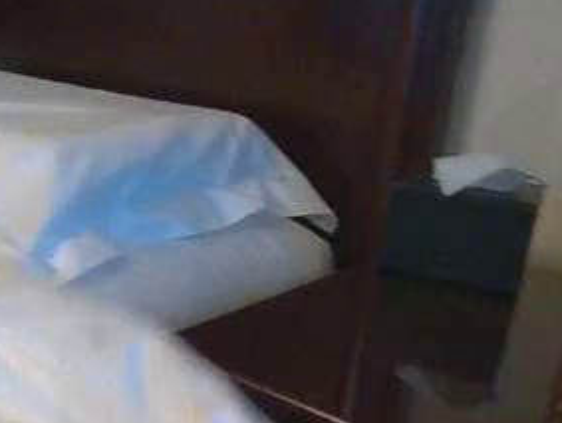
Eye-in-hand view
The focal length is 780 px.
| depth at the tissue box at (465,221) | 66.0 cm |
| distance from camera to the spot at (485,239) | 65.7 cm |
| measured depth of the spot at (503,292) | 66.5 cm |
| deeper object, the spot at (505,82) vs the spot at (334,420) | the spot at (505,82) |
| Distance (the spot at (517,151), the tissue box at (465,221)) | 25.4 cm |
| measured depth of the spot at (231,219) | 80.1 cm |
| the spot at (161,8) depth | 105.8 cm |
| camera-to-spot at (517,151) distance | 88.0 cm |
